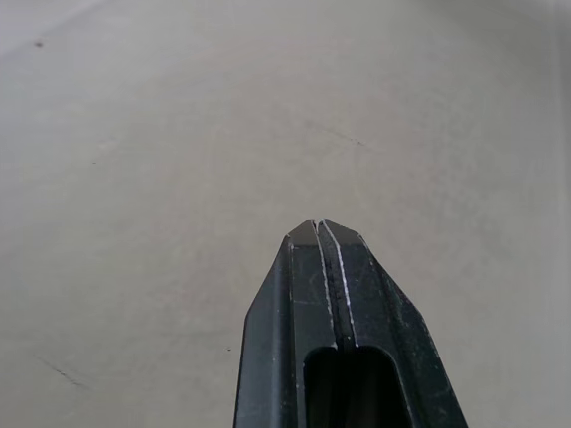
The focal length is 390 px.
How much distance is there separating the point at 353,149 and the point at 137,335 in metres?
0.117

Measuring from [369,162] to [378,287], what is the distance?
0.117 meters

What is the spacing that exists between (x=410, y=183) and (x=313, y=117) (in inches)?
2.14

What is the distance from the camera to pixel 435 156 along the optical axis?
7.48 inches

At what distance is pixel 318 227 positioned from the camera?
3.48 inches

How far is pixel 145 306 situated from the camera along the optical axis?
0.125 metres

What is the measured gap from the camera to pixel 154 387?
11.1 cm

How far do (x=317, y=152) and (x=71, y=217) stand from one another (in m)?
0.100

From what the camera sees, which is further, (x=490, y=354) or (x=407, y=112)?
(x=407, y=112)

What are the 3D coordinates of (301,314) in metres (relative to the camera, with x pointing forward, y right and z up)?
(0.063, 0.003, -0.016)

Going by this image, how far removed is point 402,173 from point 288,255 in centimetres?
11.9

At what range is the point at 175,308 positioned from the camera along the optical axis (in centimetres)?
12.6

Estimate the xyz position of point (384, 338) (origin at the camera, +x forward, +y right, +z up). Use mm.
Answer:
(60, 15, -19)

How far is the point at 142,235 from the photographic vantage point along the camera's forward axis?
0.139 meters

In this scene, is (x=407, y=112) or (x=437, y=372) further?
(x=407, y=112)

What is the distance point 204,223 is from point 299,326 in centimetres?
9.0

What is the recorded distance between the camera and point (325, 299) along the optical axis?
66 millimetres

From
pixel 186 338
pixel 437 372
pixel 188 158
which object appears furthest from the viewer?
pixel 188 158

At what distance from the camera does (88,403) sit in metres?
0.106

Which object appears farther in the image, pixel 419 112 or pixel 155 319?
pixel 419 112

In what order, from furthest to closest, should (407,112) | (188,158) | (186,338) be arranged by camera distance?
(407,112)
(188,158)
(186,338)

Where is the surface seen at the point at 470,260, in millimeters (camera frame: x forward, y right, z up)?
(160, 76, -19)

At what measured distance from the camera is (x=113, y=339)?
11.7cm
